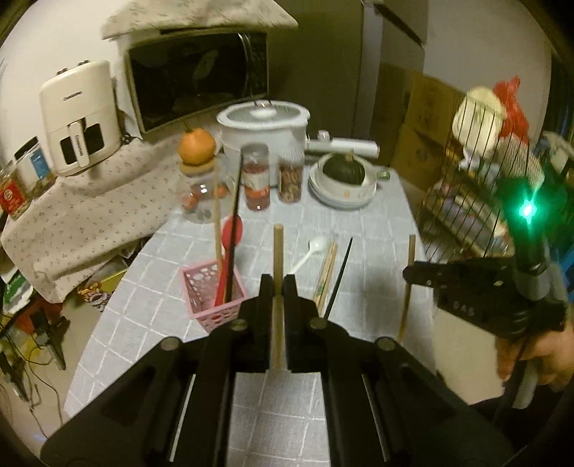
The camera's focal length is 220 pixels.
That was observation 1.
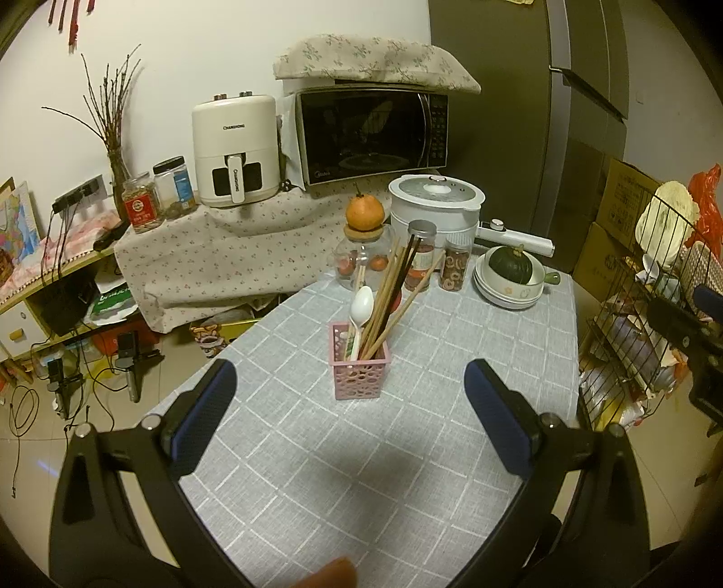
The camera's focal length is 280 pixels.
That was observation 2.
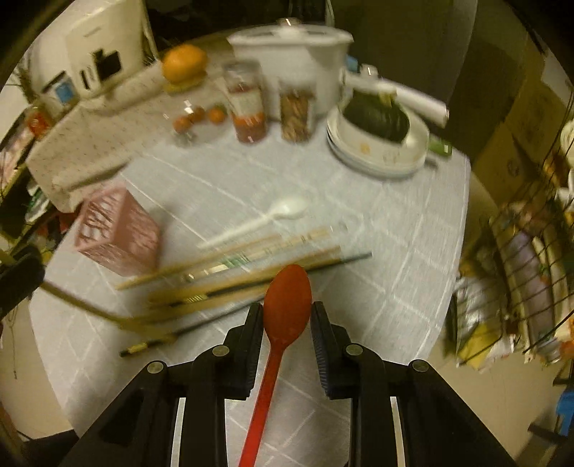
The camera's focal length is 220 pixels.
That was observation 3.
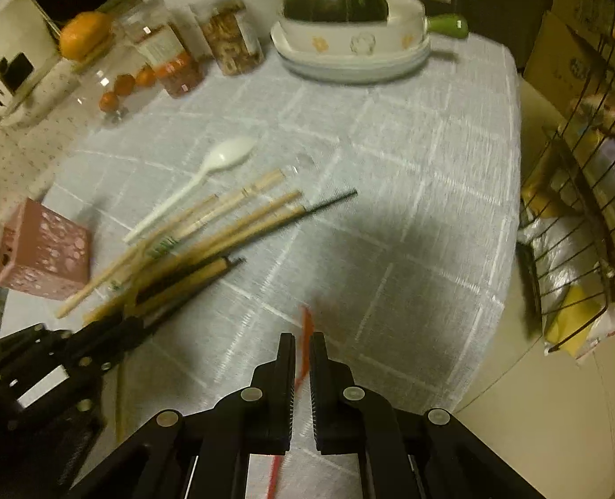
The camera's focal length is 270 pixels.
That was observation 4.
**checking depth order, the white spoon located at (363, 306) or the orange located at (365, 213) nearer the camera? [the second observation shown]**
white spoon

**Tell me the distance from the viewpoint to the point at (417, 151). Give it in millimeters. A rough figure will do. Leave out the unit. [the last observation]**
202

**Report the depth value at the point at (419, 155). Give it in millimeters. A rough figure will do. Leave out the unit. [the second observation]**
731

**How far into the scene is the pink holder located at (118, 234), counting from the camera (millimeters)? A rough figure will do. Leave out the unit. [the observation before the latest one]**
177

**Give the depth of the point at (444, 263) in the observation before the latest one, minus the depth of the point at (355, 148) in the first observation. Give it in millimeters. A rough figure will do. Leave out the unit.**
-294

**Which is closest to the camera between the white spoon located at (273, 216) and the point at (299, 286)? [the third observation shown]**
point at (299, 286)

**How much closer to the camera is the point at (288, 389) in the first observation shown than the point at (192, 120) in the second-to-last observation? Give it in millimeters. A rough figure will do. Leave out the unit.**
129

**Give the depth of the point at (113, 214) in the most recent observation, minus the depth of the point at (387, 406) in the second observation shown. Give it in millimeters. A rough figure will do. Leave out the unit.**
-146

